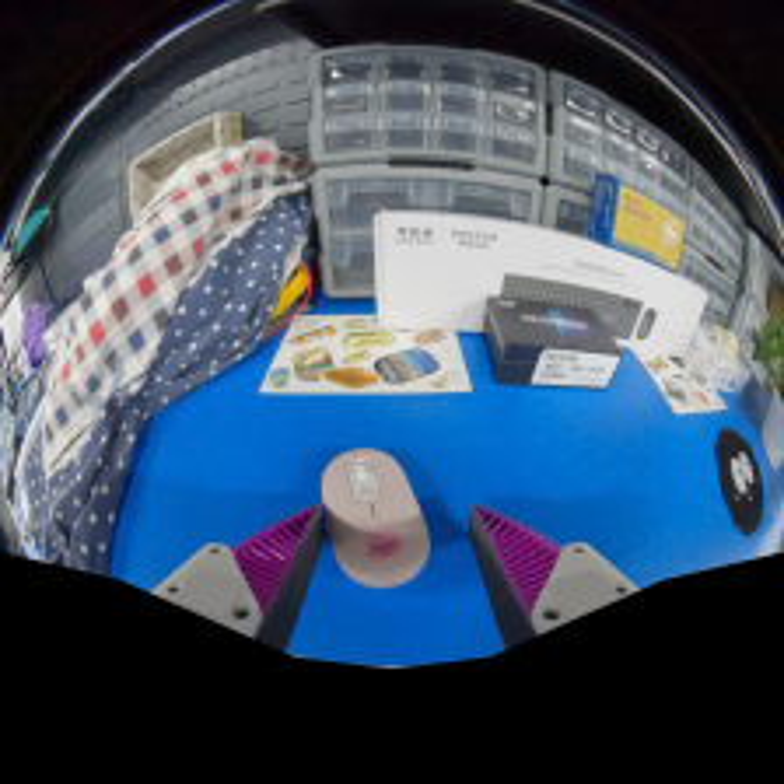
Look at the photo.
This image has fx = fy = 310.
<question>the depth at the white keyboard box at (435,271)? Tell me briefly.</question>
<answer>Roughly 0.315 meters from the viewpoint.</answer>
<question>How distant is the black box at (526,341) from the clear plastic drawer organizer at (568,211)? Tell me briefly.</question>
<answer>Best guess: 0.213 meters.</answer>
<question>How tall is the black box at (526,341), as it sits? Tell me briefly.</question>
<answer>It's 0.054 meters tall.</answer>
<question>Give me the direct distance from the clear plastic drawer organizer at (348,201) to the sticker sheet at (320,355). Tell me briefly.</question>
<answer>Best guess: 0.194 meters.</answer>
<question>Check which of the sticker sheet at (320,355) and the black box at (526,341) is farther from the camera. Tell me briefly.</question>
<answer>The sticker sheet, it's more distant.</answer>
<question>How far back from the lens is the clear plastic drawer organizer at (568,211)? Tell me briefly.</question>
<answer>The clear plastic drawer organizer at (568,211) sits about 0.294 meters away.</answer>
